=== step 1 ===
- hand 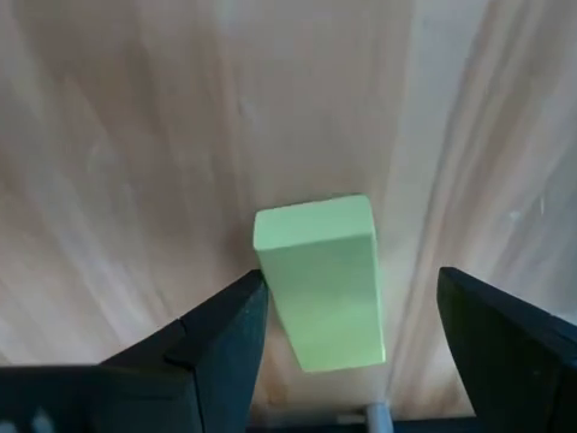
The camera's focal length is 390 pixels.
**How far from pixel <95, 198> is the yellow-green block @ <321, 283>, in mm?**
It comes to 64 mm.

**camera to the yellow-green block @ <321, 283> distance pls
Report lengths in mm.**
Maybe 102 mm.

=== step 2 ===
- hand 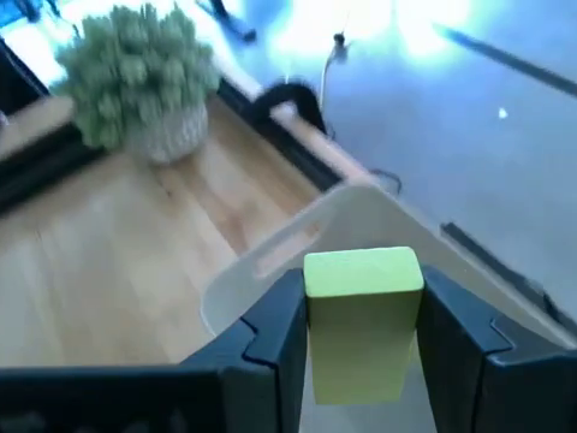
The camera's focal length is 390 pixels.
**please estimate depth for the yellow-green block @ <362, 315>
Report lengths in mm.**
Its depth is about 96 mm.

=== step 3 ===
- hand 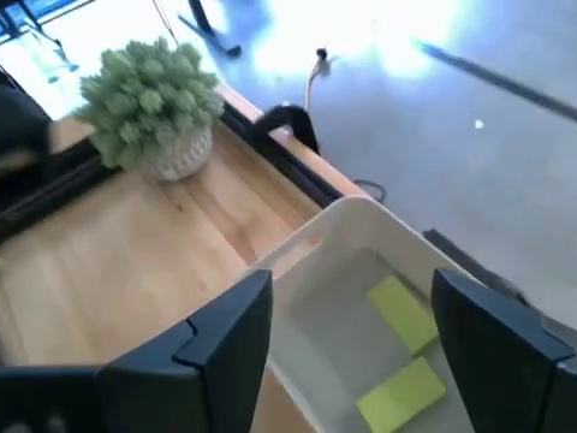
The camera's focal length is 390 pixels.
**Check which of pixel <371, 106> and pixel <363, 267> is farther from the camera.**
Pixel <371, 106> is deeper.

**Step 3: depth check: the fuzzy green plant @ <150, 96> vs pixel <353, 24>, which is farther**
I'd go with pixel <353, 24>.

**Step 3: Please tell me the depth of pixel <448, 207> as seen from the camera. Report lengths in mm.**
It's 1398 mm away.

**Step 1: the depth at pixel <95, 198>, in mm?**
108 mm.

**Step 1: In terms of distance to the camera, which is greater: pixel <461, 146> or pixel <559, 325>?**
My answer is pixel <461, 146>.

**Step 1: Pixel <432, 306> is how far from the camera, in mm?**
Roughly 141 mm from the viewpoint.

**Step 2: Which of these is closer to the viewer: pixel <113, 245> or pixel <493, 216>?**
Pixel <113, 245> is closer to the camera.

